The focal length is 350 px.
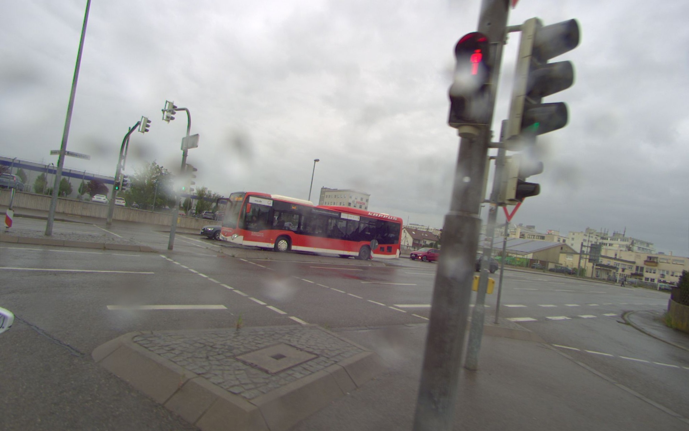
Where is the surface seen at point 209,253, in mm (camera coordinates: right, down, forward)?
(-5644, 1110, 14675)

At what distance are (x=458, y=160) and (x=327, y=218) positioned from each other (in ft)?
61.1

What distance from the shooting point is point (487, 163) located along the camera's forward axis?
255 cm

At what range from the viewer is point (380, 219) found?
78.0ft

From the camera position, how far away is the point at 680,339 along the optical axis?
36.9 ft

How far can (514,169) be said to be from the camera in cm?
452

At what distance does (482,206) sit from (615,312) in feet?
62.0

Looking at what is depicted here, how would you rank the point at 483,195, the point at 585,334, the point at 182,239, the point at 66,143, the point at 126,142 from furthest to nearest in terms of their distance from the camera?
the point at 126,142, the point at 182,239, the point at 66,143, the point at 585,334, the point at 483,195

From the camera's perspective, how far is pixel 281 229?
1927 cm

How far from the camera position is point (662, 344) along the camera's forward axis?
9972 mm

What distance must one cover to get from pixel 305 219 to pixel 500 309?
14135 mm

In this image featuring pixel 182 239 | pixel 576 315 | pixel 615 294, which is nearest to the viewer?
pixel 576 315

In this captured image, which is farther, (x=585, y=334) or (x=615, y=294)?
(x=615, y=294)

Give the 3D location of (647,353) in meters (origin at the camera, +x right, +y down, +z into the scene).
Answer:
(6.96, 2.84, 8.17)

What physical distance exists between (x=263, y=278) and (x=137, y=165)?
83.5m

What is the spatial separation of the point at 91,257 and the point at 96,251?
4.59 feet

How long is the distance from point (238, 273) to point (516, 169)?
8023mm

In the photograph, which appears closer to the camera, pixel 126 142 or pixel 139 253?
pixel 139 253

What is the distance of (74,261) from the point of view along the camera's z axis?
831 cm

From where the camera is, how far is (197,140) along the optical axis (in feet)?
44.3

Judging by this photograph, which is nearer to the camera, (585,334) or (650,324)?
(585,334)

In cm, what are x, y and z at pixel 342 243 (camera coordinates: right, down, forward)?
(-24, 110, 2187)

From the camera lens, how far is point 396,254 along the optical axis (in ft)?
81.7
